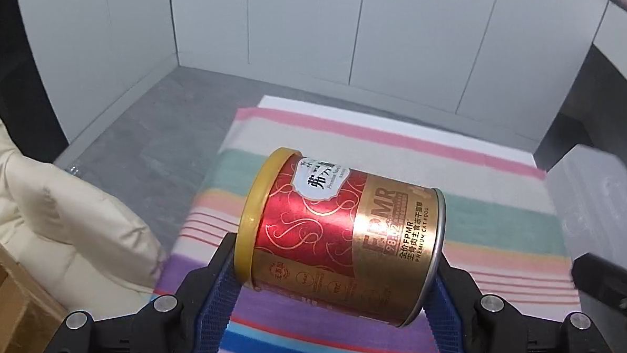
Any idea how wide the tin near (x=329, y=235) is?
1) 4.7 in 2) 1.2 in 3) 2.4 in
3
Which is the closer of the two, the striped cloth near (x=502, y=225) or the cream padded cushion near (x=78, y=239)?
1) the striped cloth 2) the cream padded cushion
2
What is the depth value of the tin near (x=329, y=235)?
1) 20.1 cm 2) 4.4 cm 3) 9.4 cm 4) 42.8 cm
3
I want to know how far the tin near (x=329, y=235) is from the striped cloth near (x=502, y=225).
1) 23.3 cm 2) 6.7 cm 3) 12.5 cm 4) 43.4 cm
4
